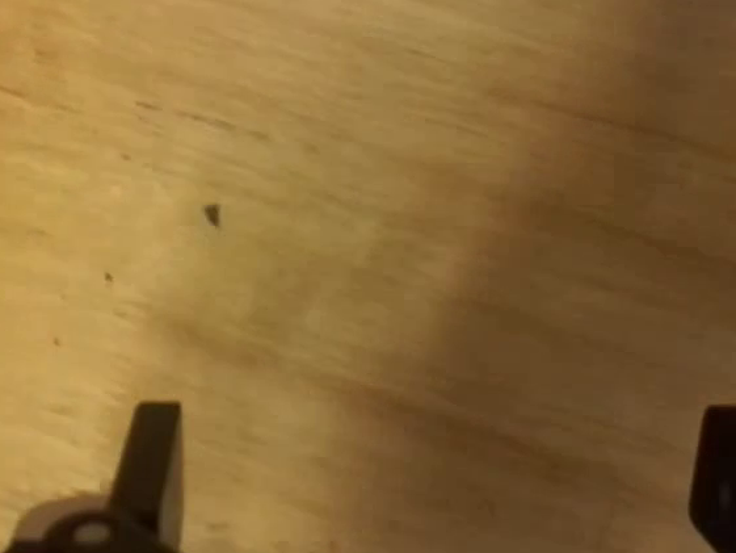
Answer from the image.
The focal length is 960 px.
> Work out how far the surface at (440,271) is from the surface at (217,390). Use millimeters.
56mm.
> For this image, determine the depth of the surface at (217,390). Use millimeters.
212mm.
> Looking at this photo, what's the depth of the surface at (260,344) (millimeters)?
209mm.
> Say the depth of the surface at (644,214). Use millimeters.
198mm.
> What depth does the camera see the surface at (440,271) at (millimeters)?
203mm.
> Does the surface at (339,452) sit beyond the 420mm mark from the camera? Answer yes or no.
No.
